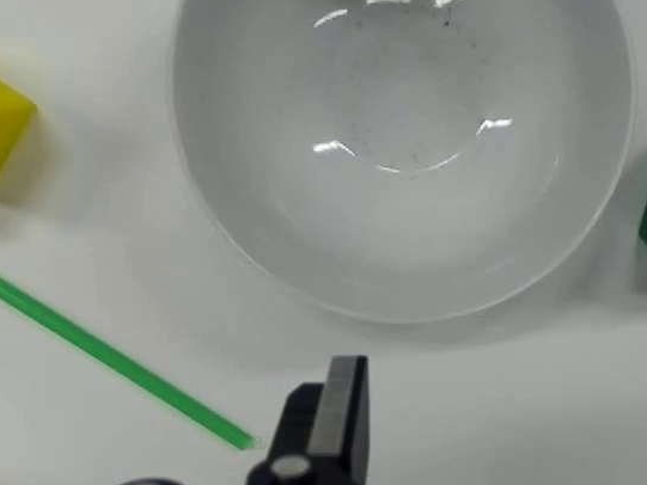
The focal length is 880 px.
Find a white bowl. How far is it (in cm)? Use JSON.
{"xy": [403, 79], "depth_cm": 34.5}
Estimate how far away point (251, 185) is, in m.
0.320
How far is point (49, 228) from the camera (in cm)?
37.5
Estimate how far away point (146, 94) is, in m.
0.359
